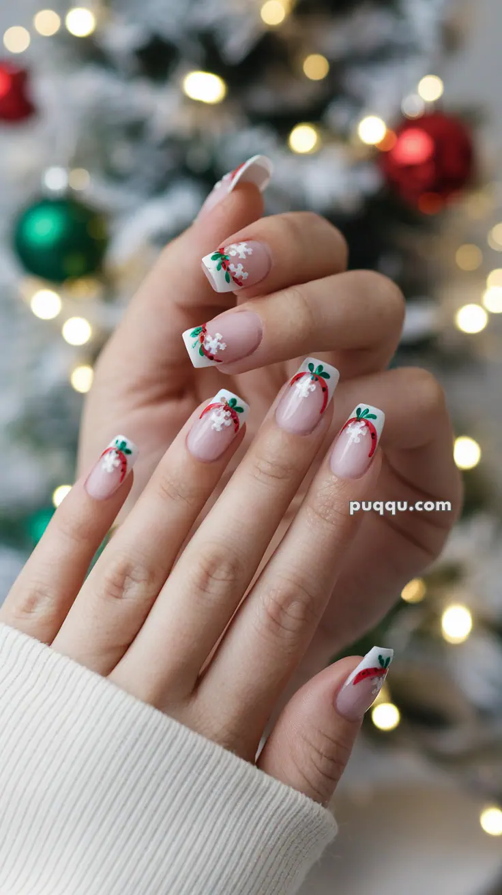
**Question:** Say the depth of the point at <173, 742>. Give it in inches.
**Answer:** 11.7 inches or so.

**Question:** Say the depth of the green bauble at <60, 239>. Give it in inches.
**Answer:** 22.4 inches or so.

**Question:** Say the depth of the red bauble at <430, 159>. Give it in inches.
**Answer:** 22.3 inches or so.

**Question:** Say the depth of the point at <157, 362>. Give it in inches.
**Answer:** 16.5 inches or so.

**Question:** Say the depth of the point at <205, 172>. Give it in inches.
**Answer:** 24.2 inches or so.

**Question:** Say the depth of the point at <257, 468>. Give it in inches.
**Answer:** 12.9 inches or so.

